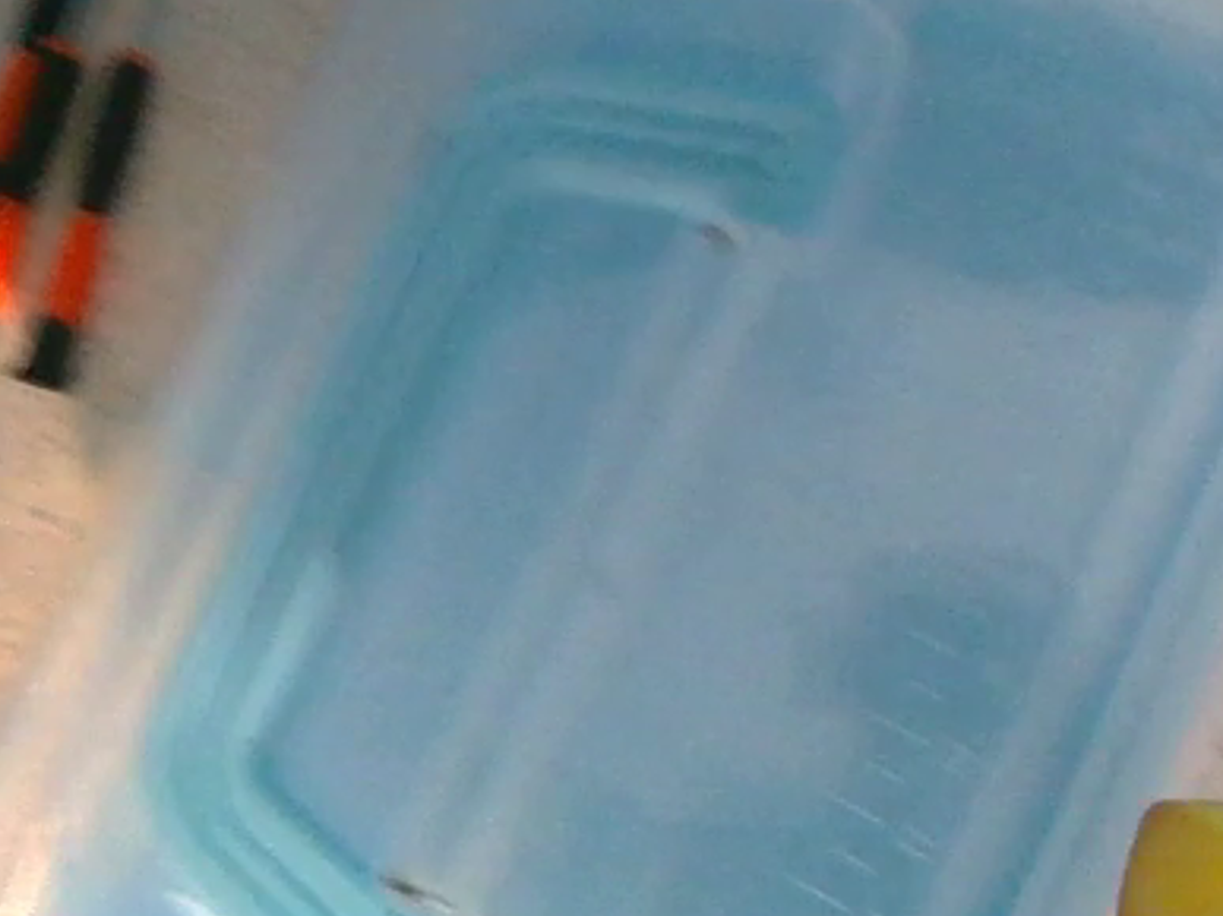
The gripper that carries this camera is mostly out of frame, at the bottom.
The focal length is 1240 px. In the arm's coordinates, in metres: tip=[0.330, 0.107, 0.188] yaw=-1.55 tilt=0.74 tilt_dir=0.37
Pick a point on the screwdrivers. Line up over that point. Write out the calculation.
Screwdrivers: at (33, 118)
Spot straight below the gripper: (755, 759)
Error right in the image ≈ -0.186 m
Error up in the image ≈ 0.169 m
Image right, in the arm's axes = (cos(yaw), sin(yaw)) = (cos(-1.55), sin(-1.55)) = (0.021, -1.000)
Image up, in the arm's axes = (-sin(yaw), cos(yaw)) = (1.000, 0.021)
Move = error right · image right + error up · image up = -0.186 · (0.021, -1.000) + 0.169 · (1.000, 0.021) = (0.165, 0.190) m
New position = tip + move = (0.330, 0.107) + (0.165, 0.190) = (0.495, 0.297) m
Length of the move = √(0.165² + 0.190²) = 0.252 m
Lined up already (within 0.02 m)? 0.252 ≥ 0.02, so no
